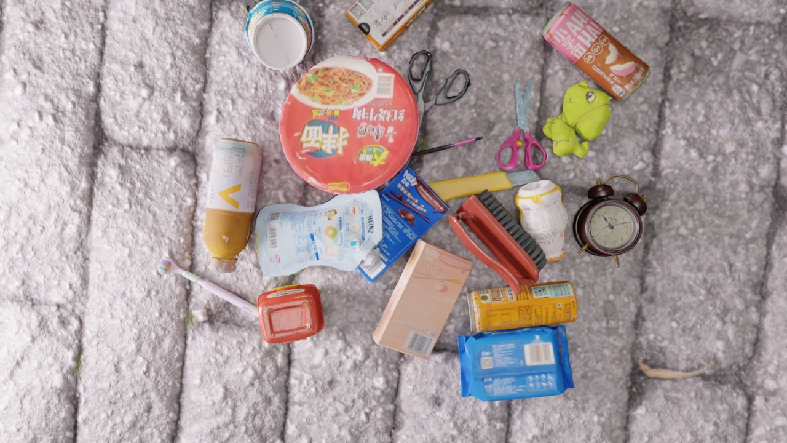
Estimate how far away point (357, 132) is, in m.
0.752
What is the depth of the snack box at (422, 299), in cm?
79.6
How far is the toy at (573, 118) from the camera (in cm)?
78.4
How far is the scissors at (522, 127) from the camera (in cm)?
79.9
